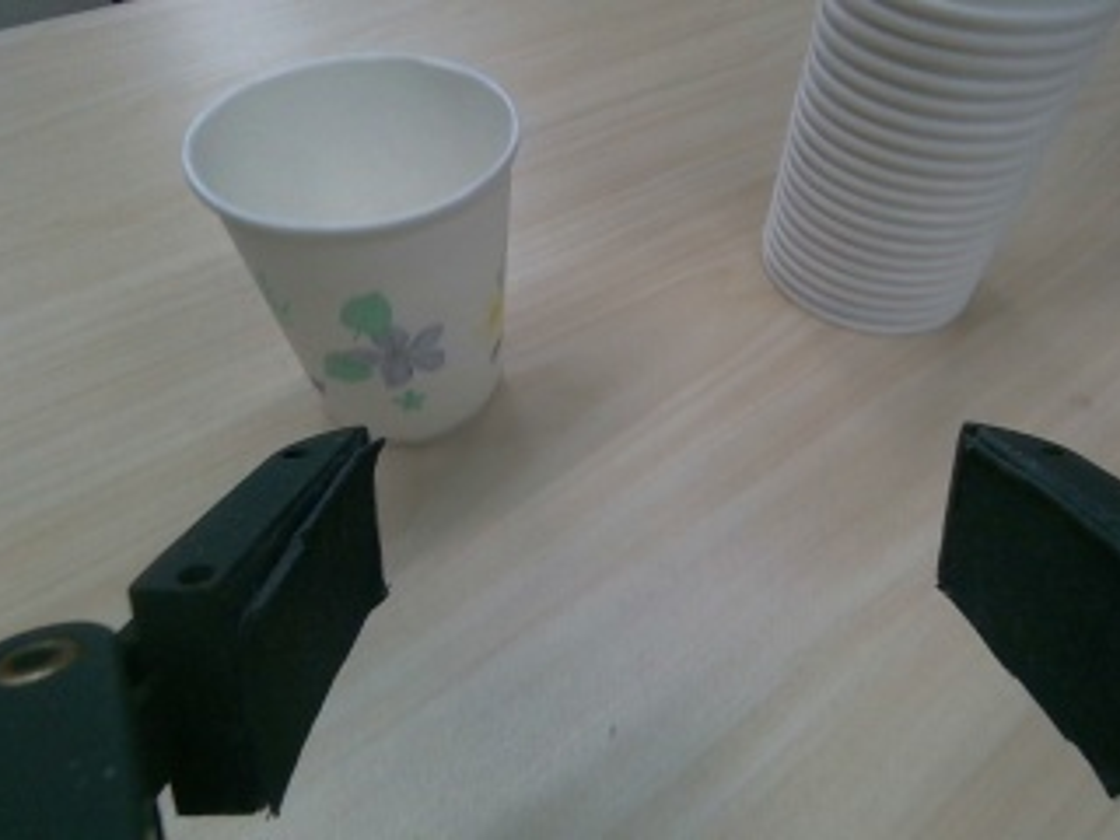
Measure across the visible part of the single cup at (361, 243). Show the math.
True span ≈ 5.9 cm
Edges: (232, 234), (505, 255)
Span in pixels = √((505 − 232)² + (255 − 234)²) = 274 px
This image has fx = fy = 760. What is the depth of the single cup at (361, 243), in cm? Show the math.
Distance from the camera = focal length × true span / span in pixels = 760 × 5.9 / 274 = 16.4 cm
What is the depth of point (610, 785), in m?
0.160
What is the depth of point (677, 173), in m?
0.303
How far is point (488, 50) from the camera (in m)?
0.365
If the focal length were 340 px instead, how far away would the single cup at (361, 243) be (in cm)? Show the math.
Distance from the camera = focal length × true span / span in pixels = 340 × 5.9 / 274 = 7.3 cm
